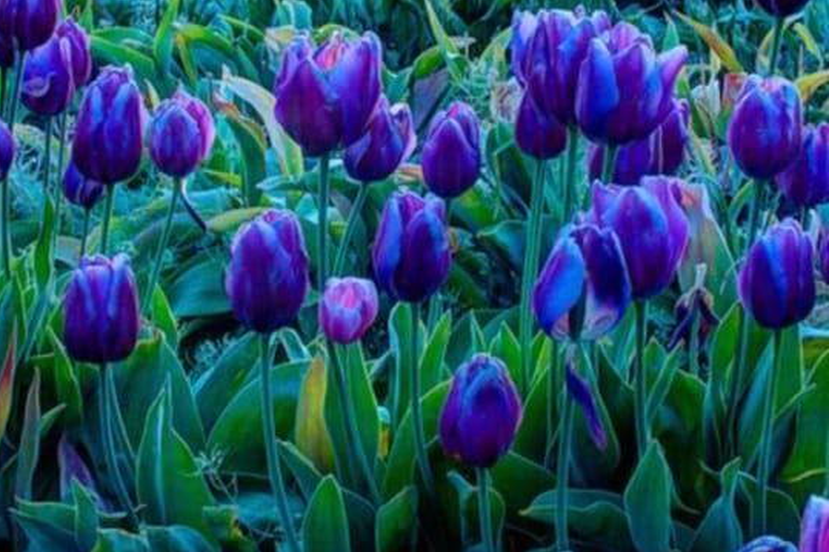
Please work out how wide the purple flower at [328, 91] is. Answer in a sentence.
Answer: A gripper closing on the purple flower at [328, 91] needs an opening of about 5.6 centimetres.
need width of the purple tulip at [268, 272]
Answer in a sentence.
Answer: The real width of the purple tulip at [268, 272] is roughly 4.0 centimetres.
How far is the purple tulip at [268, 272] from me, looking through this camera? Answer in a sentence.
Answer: From the lens, the purple tulip at [268, 272] is about 111.5 centimetres away.
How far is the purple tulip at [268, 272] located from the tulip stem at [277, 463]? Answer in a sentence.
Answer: Going straight from the purple tulip at [268, 272] to the tulip stem at [277, 463] covers 11.1 centimetres.
